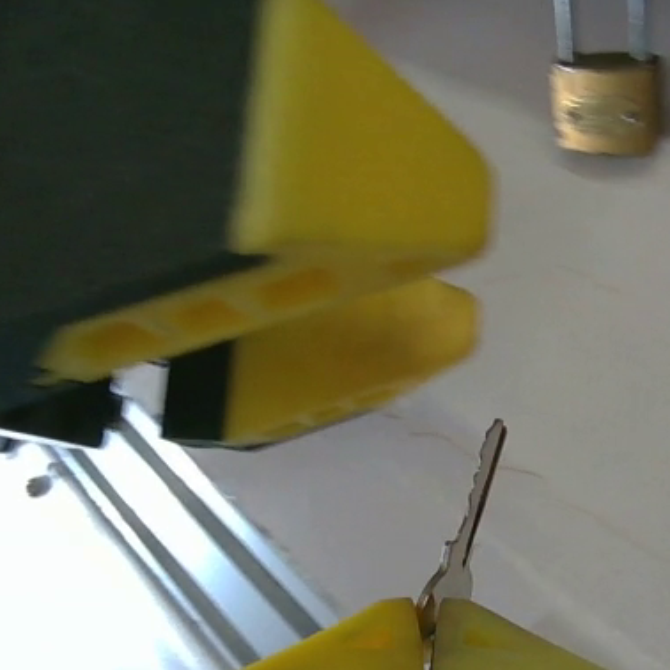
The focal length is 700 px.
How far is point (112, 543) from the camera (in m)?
0.319
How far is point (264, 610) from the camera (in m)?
0.269
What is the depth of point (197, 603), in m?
0.289
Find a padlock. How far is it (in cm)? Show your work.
Location: (603, 93)
Edges: (557, 60), (658, 60)
Size in pixels = 658 - 557 = 101 px
True size ≈ 2.8 cm
Depth = focal length × true size / size in pixels = 700 × 2.8 / 101 = 19.4 cm
